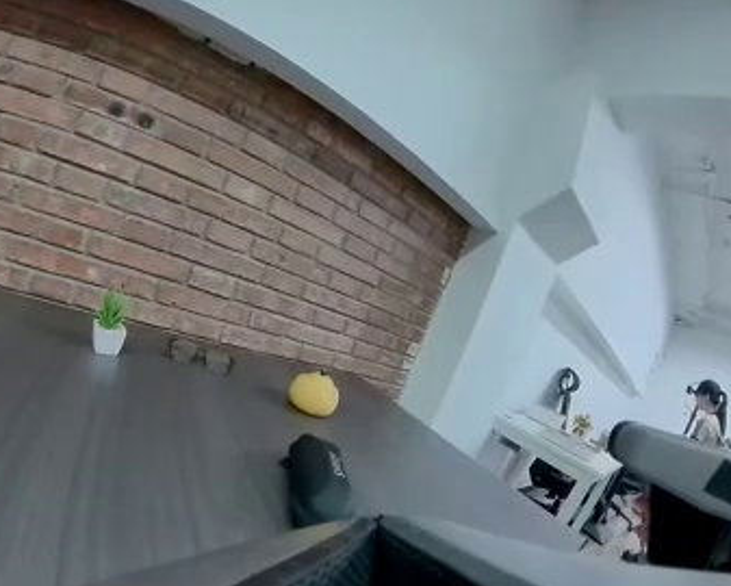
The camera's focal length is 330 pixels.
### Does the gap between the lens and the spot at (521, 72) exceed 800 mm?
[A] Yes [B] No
A

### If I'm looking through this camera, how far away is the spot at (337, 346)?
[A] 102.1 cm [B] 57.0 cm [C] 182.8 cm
A

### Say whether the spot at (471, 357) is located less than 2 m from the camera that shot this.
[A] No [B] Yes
B

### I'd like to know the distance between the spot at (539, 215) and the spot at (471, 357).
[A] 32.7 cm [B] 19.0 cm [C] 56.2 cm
C

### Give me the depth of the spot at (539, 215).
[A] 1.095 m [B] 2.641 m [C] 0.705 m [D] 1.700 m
A

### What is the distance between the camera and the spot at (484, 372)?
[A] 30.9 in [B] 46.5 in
B

